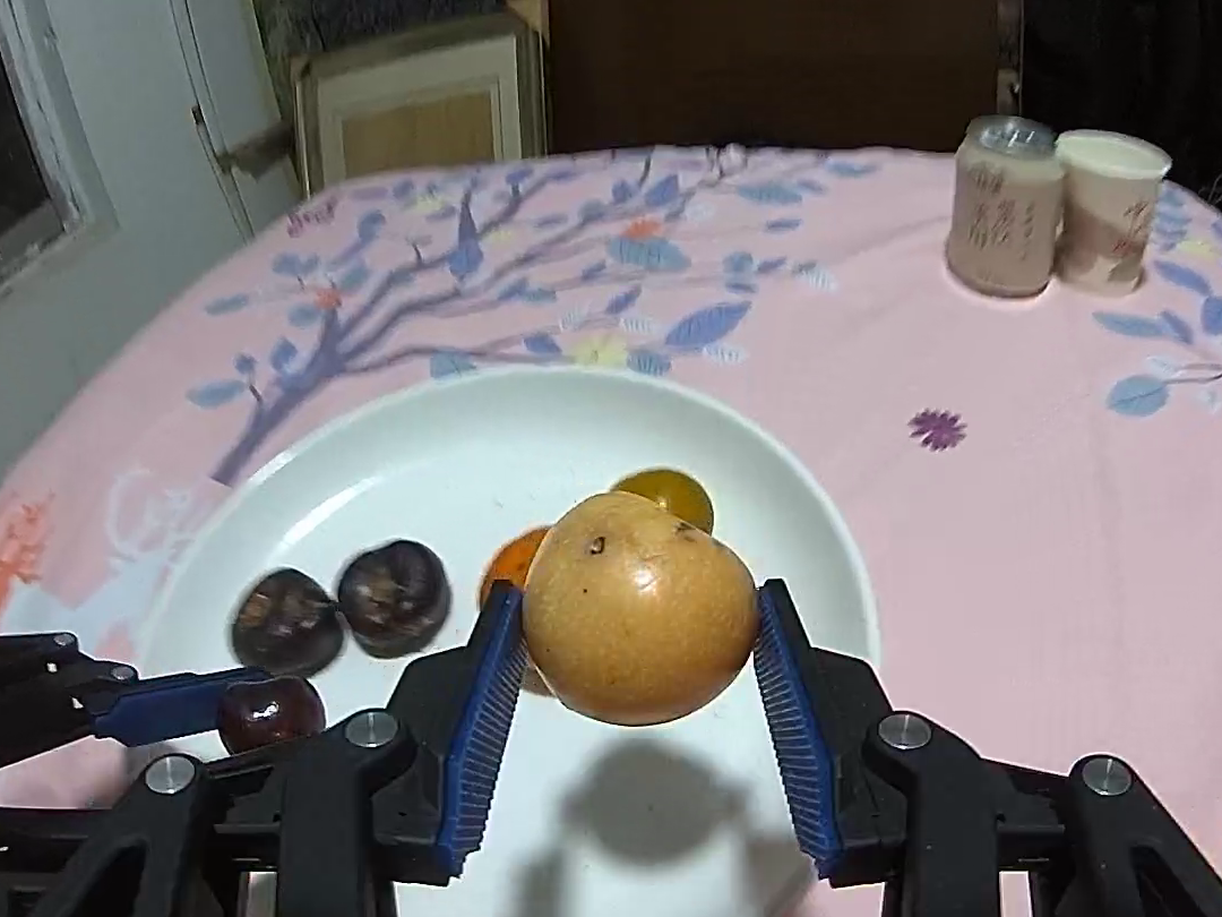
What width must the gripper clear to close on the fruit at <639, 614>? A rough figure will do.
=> 4 cm
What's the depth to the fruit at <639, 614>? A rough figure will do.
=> 10 cm
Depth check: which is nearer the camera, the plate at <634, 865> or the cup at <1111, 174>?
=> the plate
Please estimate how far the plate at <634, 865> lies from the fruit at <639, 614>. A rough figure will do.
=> 11 cm
